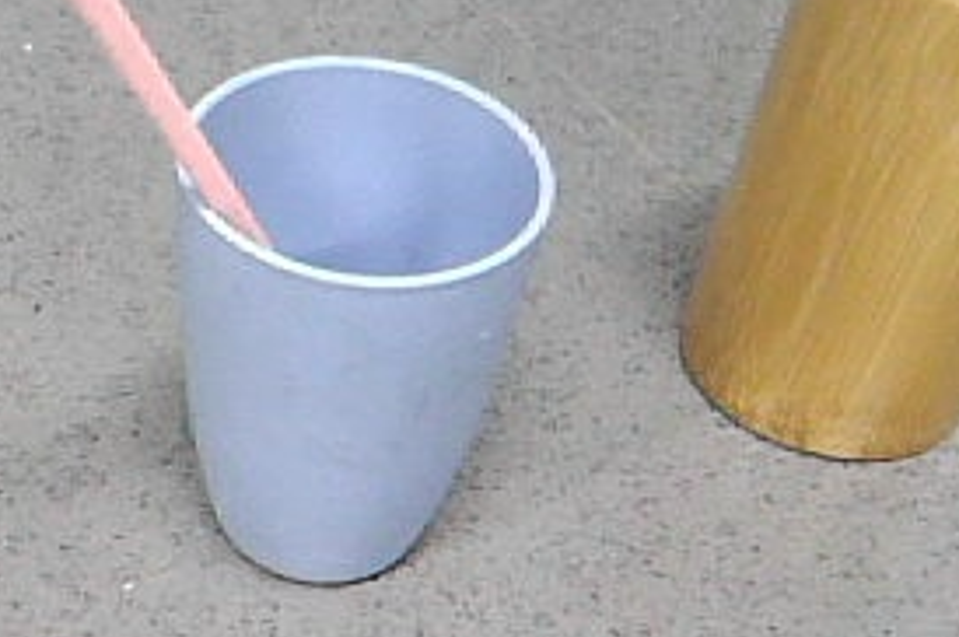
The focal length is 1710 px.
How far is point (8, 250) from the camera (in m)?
0.492
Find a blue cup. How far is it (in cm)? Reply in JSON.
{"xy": [348, 341], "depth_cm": 34.2}
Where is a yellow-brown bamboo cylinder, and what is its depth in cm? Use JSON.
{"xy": [929, 190], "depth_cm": 39.9}
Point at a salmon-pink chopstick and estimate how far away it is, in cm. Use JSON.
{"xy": [120, 33], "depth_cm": 29.7}
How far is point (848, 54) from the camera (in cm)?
39.2
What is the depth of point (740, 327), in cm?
45.6
